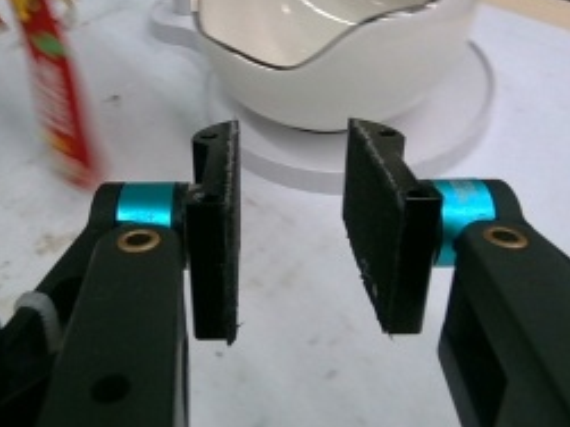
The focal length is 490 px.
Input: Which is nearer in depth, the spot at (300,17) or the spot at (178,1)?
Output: the spot at (300,17)
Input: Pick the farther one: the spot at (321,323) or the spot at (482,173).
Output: the spot at (482,173)
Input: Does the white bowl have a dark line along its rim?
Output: Yes, a dark line runs along the rim of the bowl.
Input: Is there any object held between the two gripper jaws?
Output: No, the space between the jaws is empty.
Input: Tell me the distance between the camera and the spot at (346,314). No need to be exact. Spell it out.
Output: two hundred six millimetres
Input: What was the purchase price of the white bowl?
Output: The photo cannot show that.
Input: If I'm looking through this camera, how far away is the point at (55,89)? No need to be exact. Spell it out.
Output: two hundred twenty-seven millimetres
